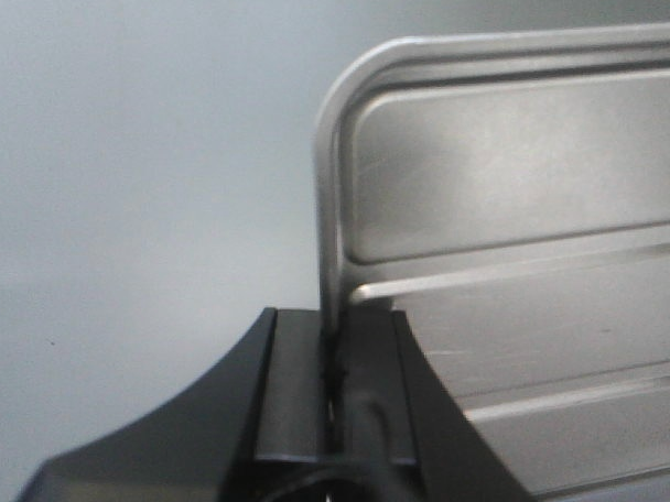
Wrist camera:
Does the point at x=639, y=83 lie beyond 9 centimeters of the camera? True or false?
true
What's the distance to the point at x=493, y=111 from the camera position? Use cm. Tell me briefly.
Somewhere near 11.6 centimeters.
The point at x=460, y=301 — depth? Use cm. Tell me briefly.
13.1 centimeters from the camera.
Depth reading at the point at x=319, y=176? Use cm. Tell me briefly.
10.7 centimeters, roughly.
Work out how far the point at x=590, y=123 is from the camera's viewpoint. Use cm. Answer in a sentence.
Its depth is about 12.3 centimeters.
